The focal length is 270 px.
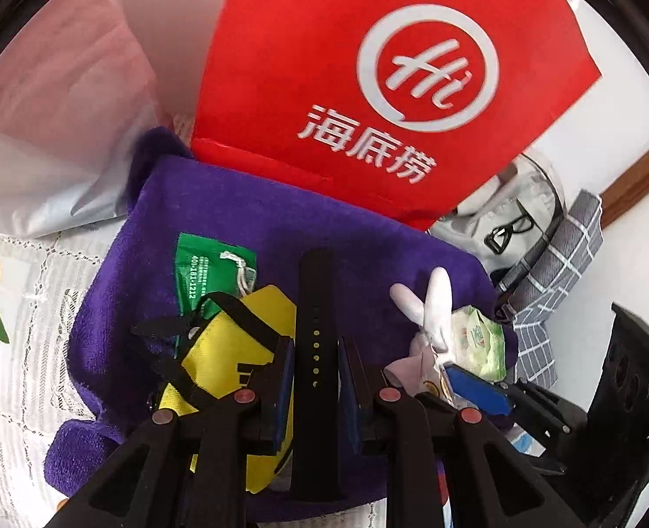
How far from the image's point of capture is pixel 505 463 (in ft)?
0.146

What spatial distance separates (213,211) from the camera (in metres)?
0.162

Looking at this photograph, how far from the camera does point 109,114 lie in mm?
91

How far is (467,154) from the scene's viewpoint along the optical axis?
6.41 inches

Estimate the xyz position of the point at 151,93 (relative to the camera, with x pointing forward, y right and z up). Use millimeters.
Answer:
(117, -105, 108)

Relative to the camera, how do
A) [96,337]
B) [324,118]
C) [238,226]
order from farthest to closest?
[238,226], [324,118], [96,337]

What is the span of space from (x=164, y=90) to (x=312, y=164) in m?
0.180

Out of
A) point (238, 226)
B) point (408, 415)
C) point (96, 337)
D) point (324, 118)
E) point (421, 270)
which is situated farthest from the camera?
point (421, 270)

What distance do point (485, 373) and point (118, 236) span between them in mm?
259

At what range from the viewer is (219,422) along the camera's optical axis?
6.2 cm

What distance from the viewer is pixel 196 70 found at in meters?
0.181

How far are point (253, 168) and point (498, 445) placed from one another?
0.636 ft

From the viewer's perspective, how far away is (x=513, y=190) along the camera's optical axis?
21.8 centimetres

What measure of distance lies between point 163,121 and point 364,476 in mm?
268

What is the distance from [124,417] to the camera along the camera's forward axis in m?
0.079

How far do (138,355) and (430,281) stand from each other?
204 millimetres

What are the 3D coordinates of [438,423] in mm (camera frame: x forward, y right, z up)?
(68, 36, -50)

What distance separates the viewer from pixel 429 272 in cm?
25.1

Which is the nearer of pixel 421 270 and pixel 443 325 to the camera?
pixel 443 325

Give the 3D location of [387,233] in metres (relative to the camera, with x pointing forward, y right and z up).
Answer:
(0.222, 0.053, 0.026)

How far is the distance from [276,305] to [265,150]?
0.322 feet

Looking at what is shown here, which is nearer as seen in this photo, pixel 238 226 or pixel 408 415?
pixel 408 415

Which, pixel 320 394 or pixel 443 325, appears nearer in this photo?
pixel 320 394
